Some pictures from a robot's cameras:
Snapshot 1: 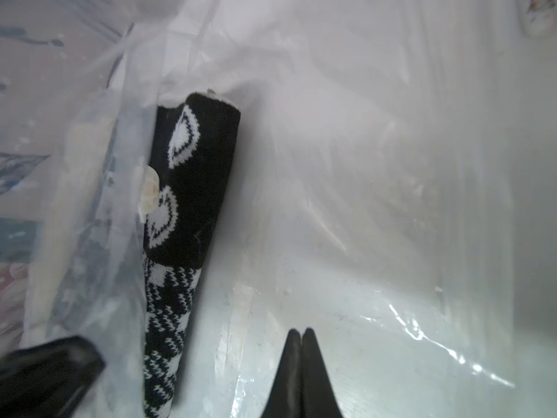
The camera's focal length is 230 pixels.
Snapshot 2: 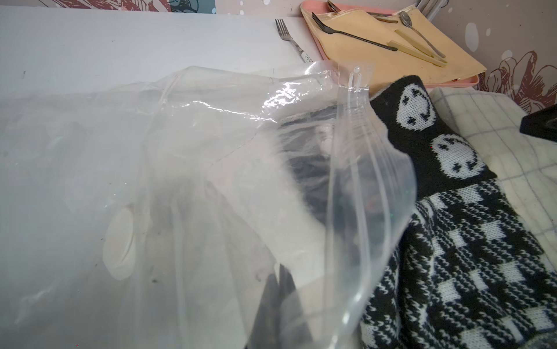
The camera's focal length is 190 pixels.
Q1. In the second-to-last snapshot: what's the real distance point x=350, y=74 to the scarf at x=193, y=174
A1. 16.6 centimeters

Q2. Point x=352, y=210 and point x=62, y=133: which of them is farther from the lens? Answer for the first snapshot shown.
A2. point x=62, y=133

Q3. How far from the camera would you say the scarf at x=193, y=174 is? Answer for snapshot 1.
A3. 22.6 centimeters

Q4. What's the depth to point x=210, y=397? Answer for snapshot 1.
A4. 22.2 centimeters

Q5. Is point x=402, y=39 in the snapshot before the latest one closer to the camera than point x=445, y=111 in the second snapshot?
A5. yes

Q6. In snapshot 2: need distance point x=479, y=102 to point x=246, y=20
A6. 44.8 centimeters

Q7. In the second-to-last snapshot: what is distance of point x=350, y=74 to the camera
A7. 20.4 centimeters

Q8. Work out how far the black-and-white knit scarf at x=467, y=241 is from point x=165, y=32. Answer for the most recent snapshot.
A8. 52.0 centimeters

